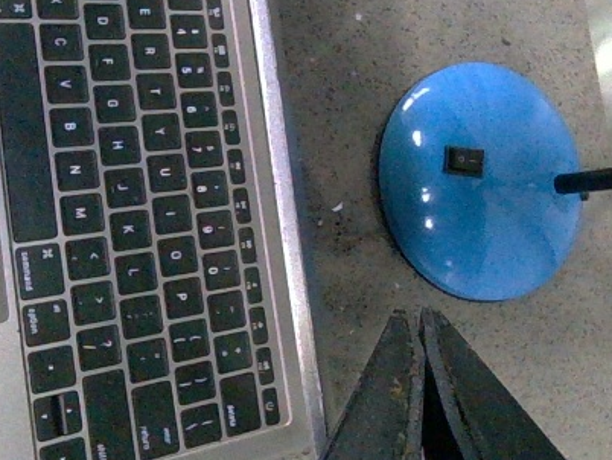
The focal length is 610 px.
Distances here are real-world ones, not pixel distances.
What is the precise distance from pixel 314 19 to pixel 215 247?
0.445 ft

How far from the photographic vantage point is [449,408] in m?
0.078

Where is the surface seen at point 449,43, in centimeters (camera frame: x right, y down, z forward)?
(8.7, -11.3, 35.5)

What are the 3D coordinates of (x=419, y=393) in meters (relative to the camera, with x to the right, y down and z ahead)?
(0.015, 0.022, 0.081)

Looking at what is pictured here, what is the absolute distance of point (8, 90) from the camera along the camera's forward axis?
26.3 cm

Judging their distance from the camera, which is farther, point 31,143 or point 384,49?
point 384,49

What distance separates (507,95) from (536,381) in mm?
172

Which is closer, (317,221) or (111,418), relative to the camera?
(111,418)

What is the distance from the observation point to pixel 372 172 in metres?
0.329

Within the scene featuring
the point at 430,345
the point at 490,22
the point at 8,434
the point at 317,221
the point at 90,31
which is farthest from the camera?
the point at 490,22

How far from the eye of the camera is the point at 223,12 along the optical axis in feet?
0.976

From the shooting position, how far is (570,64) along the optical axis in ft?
1.280

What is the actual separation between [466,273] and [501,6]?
0.576 ft

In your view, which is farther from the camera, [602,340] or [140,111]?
[602,340]

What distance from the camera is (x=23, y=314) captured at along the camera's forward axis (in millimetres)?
259

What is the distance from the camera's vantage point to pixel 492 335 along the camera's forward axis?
35.0 cm

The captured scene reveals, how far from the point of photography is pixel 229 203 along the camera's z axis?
0.292m

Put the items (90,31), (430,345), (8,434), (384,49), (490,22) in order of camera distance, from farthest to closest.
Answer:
(490,22) → (384,49) → (90,31) → (8,434) → (430,345)

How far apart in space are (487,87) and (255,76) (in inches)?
5.39

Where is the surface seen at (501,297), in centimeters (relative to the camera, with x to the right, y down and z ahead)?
(11.2, 3.9, 34.2)

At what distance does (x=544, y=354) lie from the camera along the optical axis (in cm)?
36.3

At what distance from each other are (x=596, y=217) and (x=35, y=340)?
1.091 feet

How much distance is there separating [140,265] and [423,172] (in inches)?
5.86
